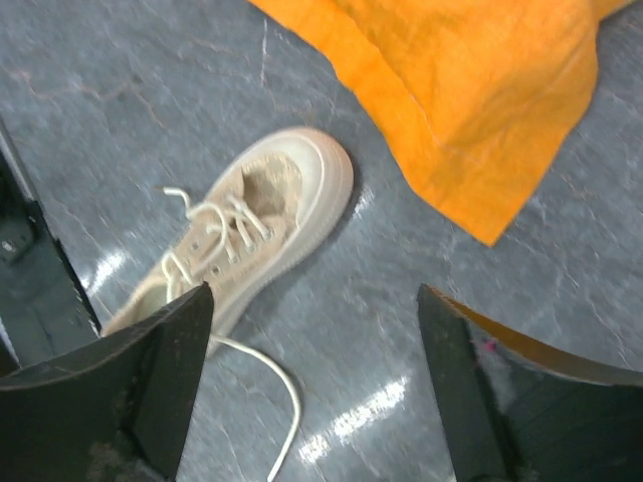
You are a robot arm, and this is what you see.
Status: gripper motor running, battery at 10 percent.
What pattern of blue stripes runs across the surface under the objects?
The surface has no blue stripes; it is grey with darker speckles and pale veins.
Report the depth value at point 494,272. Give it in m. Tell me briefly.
Close to 0.295 meters.
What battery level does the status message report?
10 percent
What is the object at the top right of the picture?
It is a piece of orange fabric.
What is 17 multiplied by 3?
51
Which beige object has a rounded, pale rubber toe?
A lace-up shoe
